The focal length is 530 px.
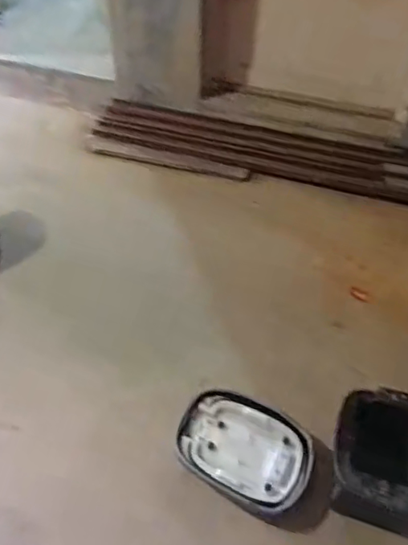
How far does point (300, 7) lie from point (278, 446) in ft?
5.582

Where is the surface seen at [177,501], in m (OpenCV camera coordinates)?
(-0.071, 0.592, 1.371)

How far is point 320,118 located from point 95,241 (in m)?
1.120

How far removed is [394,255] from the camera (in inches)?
78.63

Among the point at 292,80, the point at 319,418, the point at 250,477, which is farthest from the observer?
the point at 292,80

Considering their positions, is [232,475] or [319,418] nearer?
[232,475]

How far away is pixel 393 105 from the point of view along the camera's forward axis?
87.34 inches

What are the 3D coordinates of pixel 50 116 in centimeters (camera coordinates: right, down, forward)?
(-72.9, -73.1, 245.7)

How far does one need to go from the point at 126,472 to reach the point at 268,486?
37.6 centimetres

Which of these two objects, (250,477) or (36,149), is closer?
(250,477)

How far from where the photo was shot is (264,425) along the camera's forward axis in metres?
1.489

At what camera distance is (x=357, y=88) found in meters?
2.263

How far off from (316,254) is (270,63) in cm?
88.7

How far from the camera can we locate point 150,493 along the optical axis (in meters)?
1.386

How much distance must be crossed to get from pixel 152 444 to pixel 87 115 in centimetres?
163.4

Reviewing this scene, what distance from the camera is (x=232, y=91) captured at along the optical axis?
2.424m

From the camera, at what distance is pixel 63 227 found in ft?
7.505

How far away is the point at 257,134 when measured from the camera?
2487mm

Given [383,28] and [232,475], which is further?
[383,28]

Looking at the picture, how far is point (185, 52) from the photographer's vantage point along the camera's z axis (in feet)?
7.526

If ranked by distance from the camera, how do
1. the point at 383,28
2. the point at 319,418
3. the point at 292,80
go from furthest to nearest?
1. the point at 292,80
2. the point at 383,28
3. the point at 319,418

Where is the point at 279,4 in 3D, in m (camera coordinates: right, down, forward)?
(0.298, -1.086, 2.182)

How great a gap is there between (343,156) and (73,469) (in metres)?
1.716
